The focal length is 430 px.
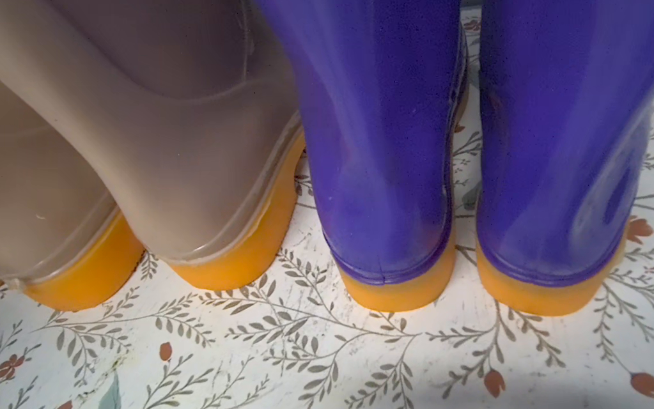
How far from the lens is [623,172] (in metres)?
0.13

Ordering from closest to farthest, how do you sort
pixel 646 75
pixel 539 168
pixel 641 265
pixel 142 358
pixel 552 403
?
pixel 646 75 < pixel 539 168 < pixel 552 403 < pixel 641 265 < pixel 142 358

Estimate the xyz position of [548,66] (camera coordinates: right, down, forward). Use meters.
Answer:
(0.055, -0.031, 0.103)

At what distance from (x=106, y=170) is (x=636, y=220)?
231mm

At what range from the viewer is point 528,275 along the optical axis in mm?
153

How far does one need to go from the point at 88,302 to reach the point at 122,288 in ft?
0.06

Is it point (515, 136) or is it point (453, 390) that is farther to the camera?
point (453, 390)

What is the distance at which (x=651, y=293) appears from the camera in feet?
0.54

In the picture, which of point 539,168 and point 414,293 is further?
point 414,293

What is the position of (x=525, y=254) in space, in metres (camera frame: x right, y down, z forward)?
(0.071, 0.017, 0.145)

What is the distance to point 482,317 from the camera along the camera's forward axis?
18.1 cm

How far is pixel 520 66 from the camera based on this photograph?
113 millimetres

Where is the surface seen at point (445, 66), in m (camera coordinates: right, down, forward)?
(0.038, -0.040, 0.138)

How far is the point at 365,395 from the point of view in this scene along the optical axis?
17.2 centimetres

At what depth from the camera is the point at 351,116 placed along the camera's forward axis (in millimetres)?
126

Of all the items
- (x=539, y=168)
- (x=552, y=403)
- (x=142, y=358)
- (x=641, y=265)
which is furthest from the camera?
(x=142, y=358)

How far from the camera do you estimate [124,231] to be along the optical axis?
250 mm

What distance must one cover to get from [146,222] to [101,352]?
0.08 m

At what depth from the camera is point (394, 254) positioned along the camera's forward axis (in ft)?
0.53

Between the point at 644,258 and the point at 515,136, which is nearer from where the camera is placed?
the point at 515,136

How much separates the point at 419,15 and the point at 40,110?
122mm

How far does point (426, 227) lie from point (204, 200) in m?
0.10
